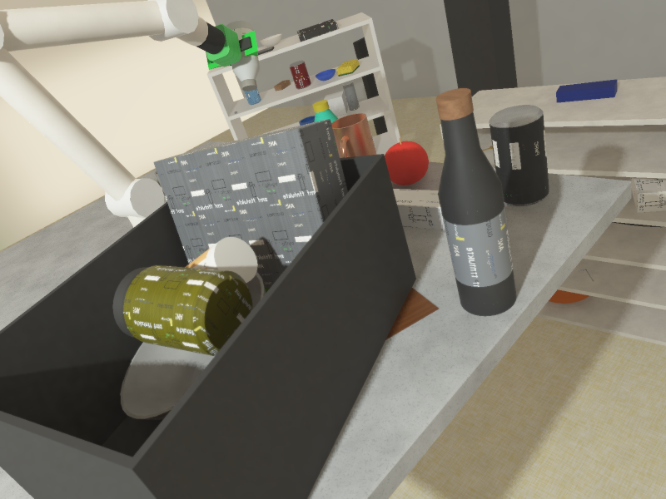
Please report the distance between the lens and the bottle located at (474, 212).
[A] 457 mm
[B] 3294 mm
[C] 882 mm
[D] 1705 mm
[A]
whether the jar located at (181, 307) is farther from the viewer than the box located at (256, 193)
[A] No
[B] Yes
[A]
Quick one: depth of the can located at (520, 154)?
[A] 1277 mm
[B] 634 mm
[B]
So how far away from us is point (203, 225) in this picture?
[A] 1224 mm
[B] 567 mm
[B]
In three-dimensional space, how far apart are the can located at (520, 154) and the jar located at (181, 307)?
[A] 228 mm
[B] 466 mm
[B]
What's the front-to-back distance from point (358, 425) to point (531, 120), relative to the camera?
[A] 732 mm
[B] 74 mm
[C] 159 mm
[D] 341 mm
[C]
